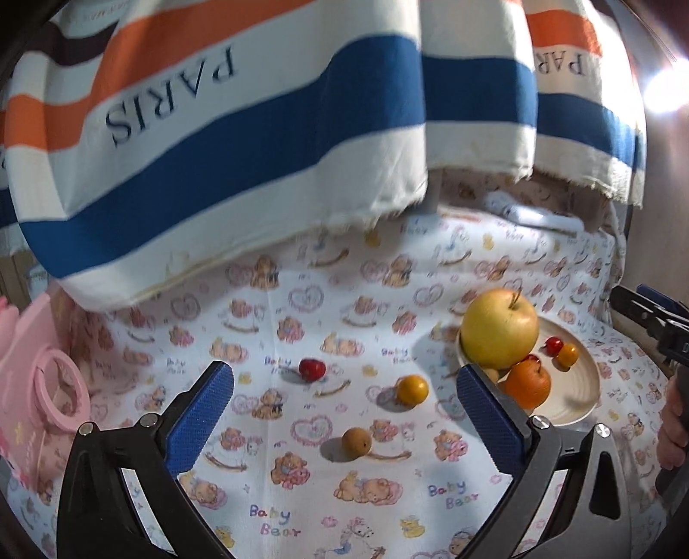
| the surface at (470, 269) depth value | 27 cm. |
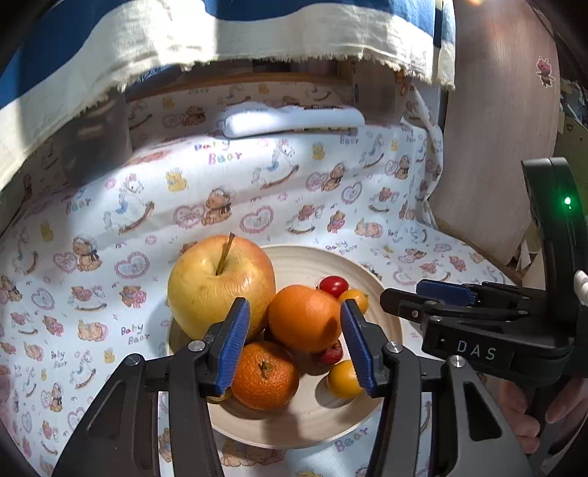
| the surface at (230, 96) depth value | 24 cm. |
